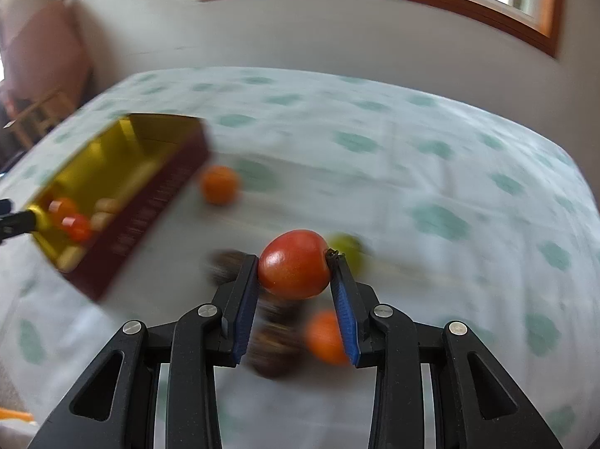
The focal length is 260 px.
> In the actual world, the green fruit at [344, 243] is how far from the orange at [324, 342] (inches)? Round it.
3 in
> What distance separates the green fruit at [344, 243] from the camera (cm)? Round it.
18 cm
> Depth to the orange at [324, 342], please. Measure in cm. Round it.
13 cm
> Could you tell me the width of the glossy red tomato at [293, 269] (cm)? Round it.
3 cm
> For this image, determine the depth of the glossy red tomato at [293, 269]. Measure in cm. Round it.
10 cm
